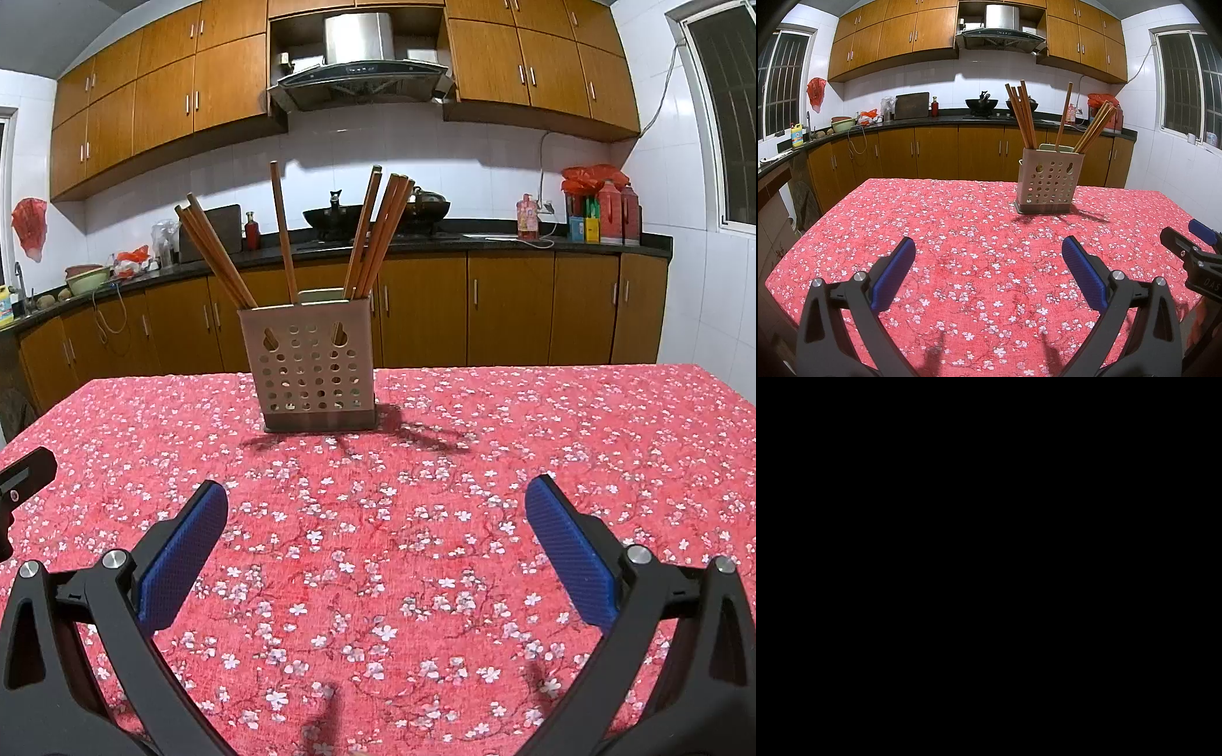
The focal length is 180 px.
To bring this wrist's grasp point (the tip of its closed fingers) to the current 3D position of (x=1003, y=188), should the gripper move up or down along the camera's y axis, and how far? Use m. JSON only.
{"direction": "up", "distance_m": 0.035}

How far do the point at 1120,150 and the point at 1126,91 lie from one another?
2.757 ft

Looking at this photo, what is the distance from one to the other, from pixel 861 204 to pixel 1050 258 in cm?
44.8

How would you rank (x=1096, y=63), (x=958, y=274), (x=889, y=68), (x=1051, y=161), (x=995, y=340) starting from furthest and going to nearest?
(x=889, y=68) → (x=1096, y=63) → (x=1051, y=161) → (x=958, y=274) → (x=995, y=340)

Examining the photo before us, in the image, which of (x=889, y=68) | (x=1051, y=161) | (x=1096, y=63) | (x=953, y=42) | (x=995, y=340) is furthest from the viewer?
(x=889, y=68)

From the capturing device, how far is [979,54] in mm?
1585

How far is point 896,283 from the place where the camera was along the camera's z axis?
7.4cm

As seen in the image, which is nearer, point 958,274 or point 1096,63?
point 958,274

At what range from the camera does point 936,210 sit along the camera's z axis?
1.241ft

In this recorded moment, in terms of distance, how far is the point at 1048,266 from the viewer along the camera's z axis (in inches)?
9.67

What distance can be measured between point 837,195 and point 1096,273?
5.914 feet

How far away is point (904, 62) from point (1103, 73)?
229.5 cm

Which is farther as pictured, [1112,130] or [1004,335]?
[1112,130]

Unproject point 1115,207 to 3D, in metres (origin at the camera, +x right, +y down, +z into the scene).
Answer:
(0.365, 0.052, 0.421)

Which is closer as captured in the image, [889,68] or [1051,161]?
[1051,161]

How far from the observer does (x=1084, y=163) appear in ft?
5.17

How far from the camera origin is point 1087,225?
0.34 meters

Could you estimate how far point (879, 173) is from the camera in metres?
1.48

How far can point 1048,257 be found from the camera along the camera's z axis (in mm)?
263

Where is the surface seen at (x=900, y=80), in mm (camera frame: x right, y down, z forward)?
(-1050, -1275, 1625)

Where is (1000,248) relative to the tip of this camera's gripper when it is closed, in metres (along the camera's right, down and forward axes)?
(0.020, 0.063, 0.152)

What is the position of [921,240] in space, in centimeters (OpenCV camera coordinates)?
(-11.9, 8.9, 28.7)

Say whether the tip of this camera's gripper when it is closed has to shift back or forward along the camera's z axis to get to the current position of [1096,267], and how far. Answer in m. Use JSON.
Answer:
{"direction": "back", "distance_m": 0.061}

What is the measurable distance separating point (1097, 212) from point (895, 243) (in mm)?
459

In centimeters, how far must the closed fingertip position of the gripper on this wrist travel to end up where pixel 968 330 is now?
12.5

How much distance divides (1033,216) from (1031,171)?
102 millimetres

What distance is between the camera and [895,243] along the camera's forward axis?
271 mm
